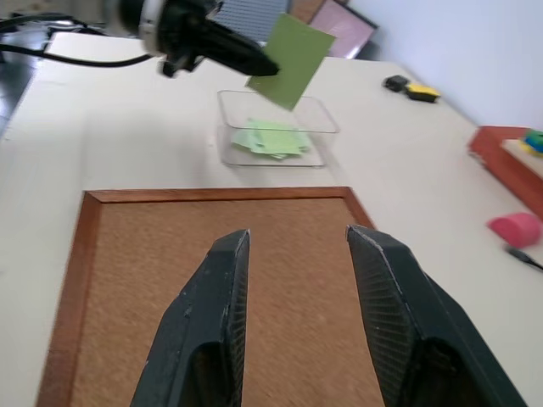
Given the point at (x=348, y=184) and the point at (x=49, y=354), the farther one from the lens is the point at (x=348, y=184).
Along the camera's viewing axis, the point at (x=519, y=192) is 48 cm out.
Judging by eye, the point at (x=439, y=108) is 69 cm from the camera.
